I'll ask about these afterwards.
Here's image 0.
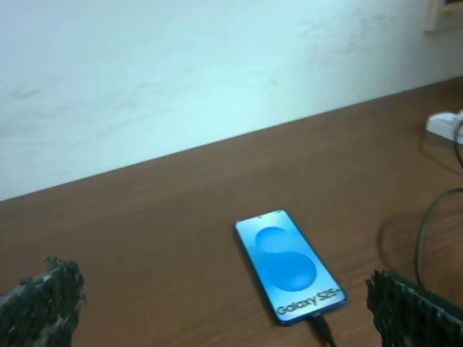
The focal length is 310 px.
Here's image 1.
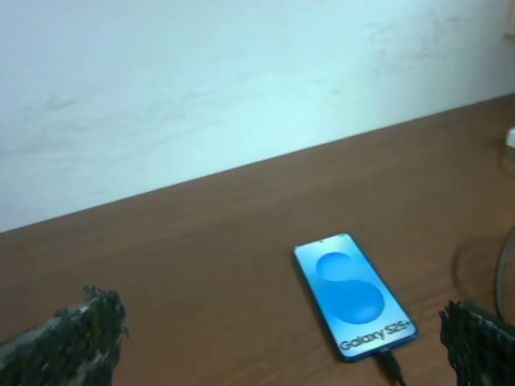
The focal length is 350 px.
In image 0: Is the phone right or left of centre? Right
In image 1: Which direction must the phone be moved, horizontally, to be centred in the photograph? Left
